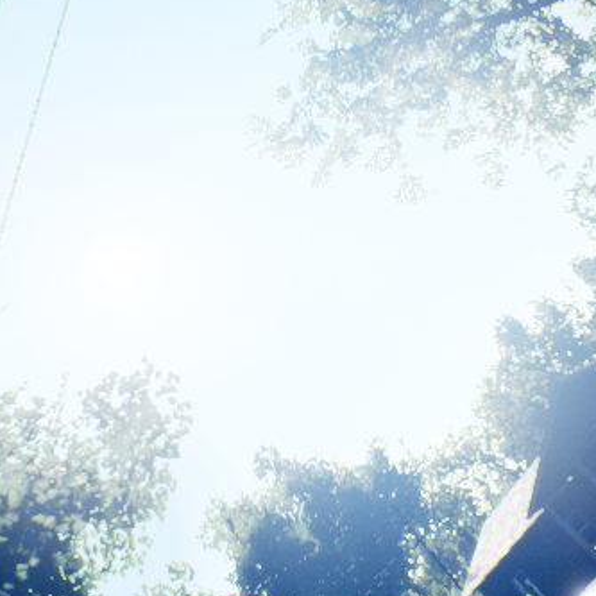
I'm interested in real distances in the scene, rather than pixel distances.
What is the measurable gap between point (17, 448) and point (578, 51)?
17.5m

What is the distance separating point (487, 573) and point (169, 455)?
19.3 meters

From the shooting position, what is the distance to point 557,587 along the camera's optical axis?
29743 mm

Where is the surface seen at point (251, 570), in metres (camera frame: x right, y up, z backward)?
(-5.56, -33.01, -74.60)

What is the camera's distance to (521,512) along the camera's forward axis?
103ft

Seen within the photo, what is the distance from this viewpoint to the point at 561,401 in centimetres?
2339

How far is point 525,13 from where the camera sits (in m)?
17.8

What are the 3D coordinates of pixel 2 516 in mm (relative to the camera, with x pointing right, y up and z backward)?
(-6614, -4801, -13630)

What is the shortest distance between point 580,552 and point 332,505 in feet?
185

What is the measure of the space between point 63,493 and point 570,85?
17.4m

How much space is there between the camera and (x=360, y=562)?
3179 inches

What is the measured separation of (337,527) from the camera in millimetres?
78335

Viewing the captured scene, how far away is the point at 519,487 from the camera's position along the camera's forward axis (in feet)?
114

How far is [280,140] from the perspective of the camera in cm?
2218

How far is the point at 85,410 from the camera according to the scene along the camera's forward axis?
20237mm

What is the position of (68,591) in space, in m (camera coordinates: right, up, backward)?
(-7.76, -9.83, -20.84)
